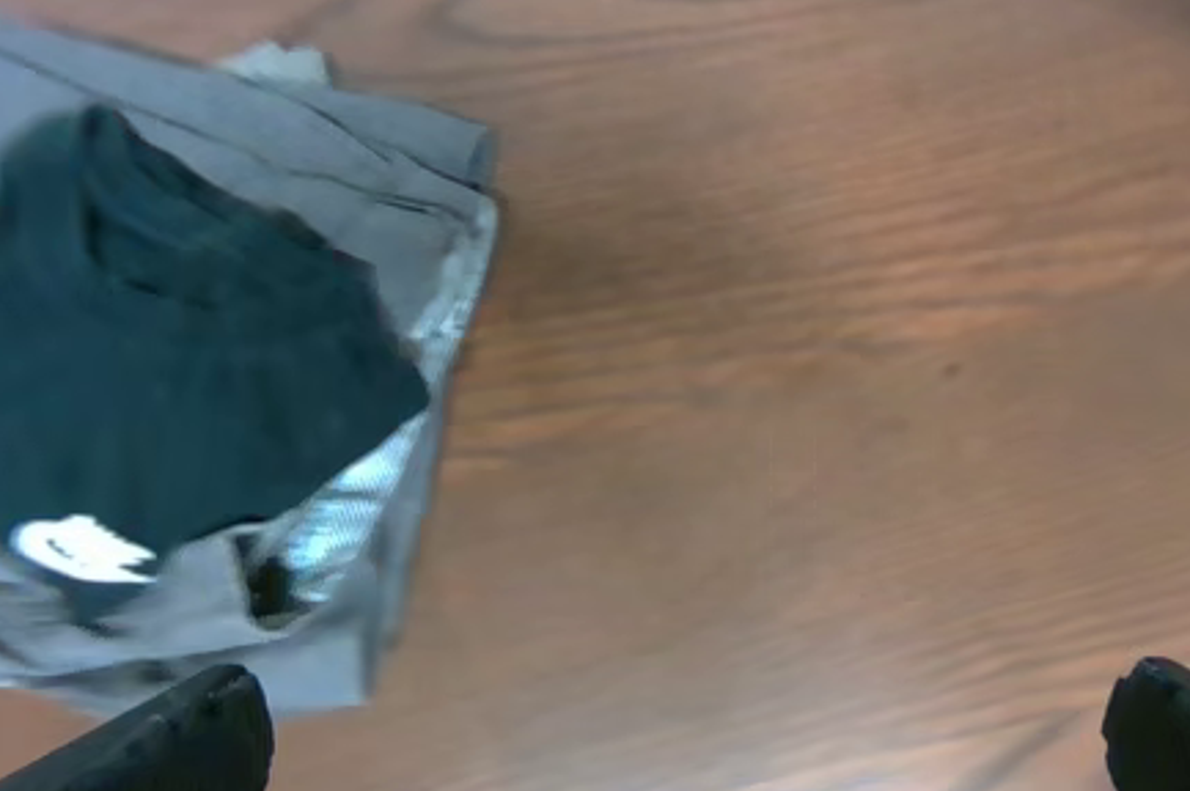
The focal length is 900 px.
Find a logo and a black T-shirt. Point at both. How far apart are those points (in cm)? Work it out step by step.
Logo: pixel (70, 545), depth ≈ 30.4 cm
Black T-shirt: pixel (114, 361), depth ≈ 32.4 cm
Offset across the image ≈ 6.4 cm
Depth offset = 32.4 - 30.4 = 2.0 cm
Distance = √(offset across the image² + depth offset²) = √(6.4² + 2.0²) = 6.7 cm
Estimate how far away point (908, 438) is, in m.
0.425
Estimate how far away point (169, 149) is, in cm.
39.5
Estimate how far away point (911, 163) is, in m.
0.467
